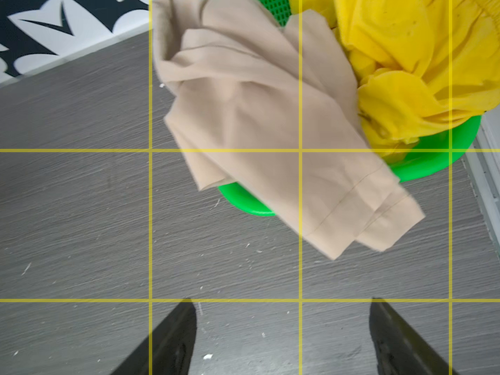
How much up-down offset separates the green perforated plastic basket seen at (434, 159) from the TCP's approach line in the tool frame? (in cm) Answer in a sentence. To bring the jaws onto the green perforated plastic basket seen at (434, 159) vertically in the wrist view, the gripper should travel 0.4 cm up.
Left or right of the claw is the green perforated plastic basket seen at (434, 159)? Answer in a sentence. To center on the green perforated plastic basket seen at (434, 159), the arm must translate right.
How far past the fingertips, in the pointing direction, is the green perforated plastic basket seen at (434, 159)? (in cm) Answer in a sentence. The remaining forward travel before the fingers are even with the green perforated plastic basket seen at (434, 159) is 13.2 cm.
